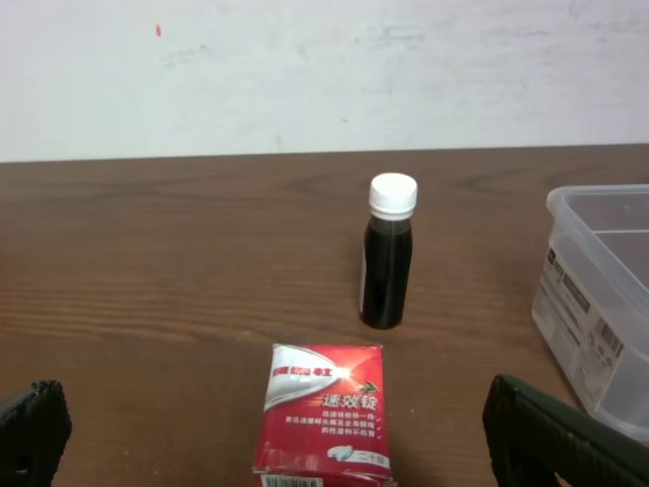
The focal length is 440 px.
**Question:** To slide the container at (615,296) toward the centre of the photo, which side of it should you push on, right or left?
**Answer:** right

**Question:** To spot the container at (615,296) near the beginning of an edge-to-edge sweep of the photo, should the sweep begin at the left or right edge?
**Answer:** right

